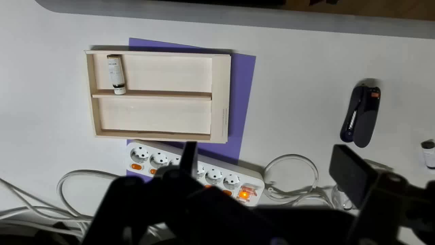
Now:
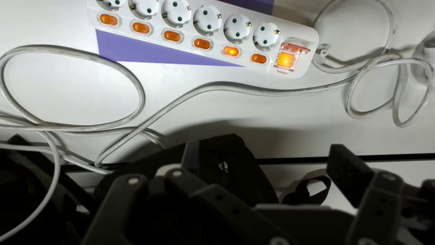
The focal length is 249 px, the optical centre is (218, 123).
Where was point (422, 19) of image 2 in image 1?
hidden
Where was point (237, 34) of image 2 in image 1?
[214, 176]
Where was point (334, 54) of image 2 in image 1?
[279, 188]
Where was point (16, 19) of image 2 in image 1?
[80, 156]
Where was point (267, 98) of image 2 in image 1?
hidden
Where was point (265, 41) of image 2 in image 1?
[232, 181]
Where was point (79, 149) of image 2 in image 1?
hidden
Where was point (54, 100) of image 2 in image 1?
[91, 202]
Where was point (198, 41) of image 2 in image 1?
hidden
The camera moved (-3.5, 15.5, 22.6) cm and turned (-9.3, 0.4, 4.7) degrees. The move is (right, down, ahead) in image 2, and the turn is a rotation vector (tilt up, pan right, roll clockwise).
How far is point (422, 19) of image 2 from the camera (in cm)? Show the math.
In image 1: hidden, so can't triangulate
Depth ≈ 38.6 cm
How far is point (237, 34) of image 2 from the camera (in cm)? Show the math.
In image 1: (214, 176)
Lens distortion: small
With the camera's turn undone = (214, 176) rotated by (9.3, -0.4, -4.7) degrees = (215, 135)
Parallax in y = 135 - 34 = 101 px
Pixels from centre = 135 - 123 = 12 px
Depth = (focal length * move down - pixels from centre * move ahead) / parallax = (249 * 15.5 - 12 * 22.6) / 101 = (3859.5 - 271.2) / 101 = 3588.3 / 101 = 35.5 cm
